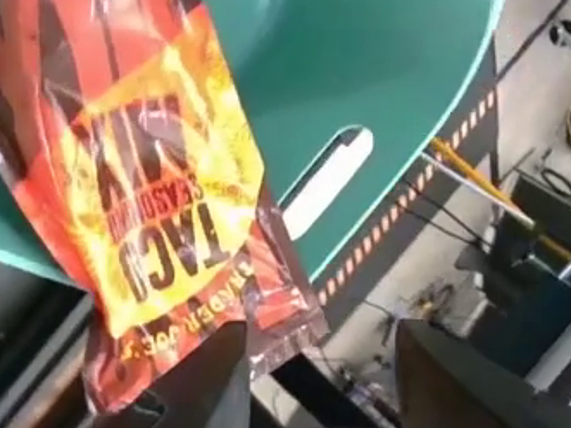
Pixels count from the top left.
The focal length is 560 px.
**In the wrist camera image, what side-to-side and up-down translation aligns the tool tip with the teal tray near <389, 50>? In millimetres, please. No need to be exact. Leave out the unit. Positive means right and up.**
[25, 54]

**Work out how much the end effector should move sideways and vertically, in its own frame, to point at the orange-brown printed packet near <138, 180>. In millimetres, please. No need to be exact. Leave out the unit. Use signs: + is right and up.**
[-47, 23]

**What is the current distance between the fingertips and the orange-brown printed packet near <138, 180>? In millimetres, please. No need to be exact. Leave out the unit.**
70

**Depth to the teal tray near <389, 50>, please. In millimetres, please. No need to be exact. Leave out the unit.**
184

